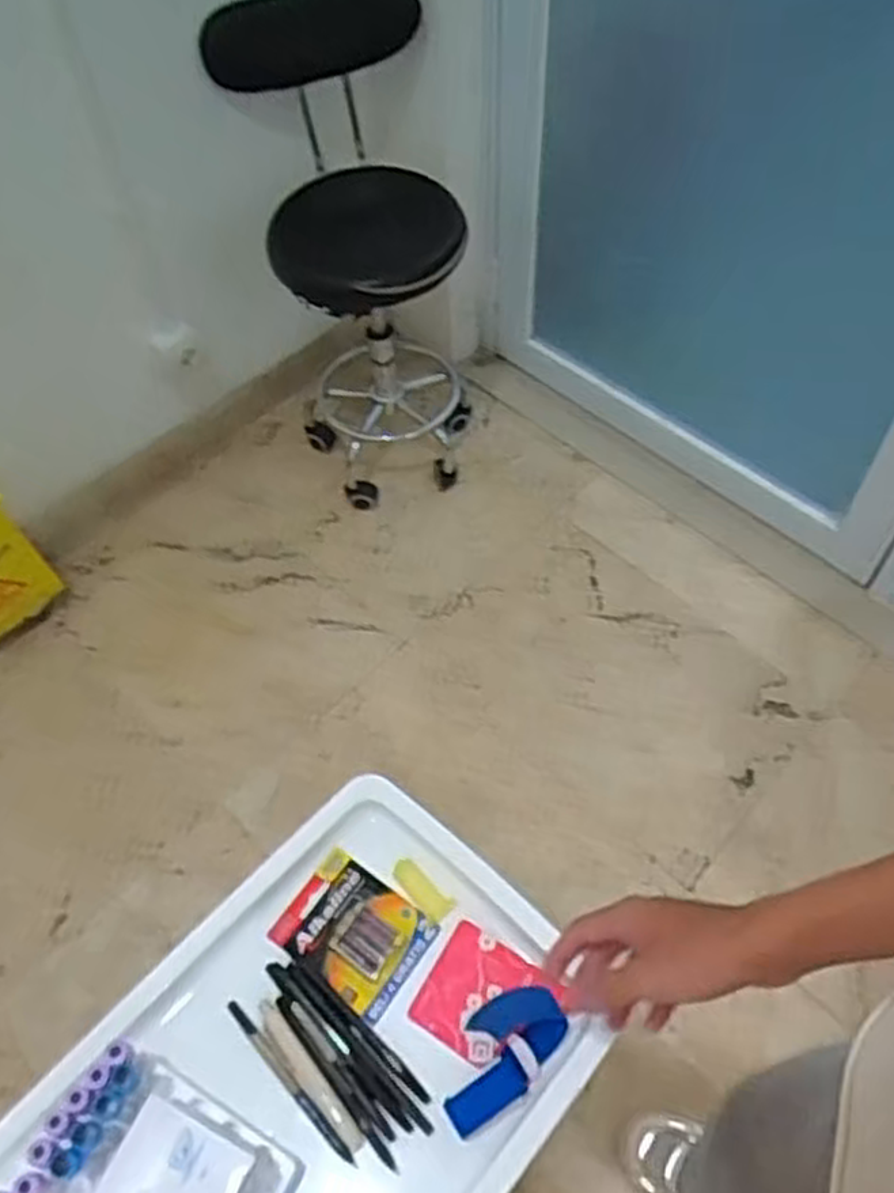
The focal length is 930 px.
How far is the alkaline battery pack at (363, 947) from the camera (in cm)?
71.9
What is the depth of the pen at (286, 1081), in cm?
65.1
